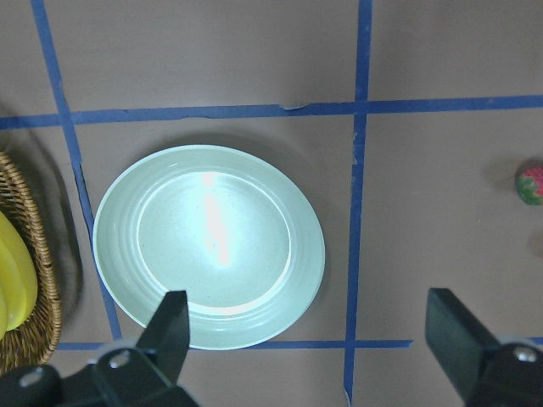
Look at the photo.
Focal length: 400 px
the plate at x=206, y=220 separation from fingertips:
20.1 centimeters
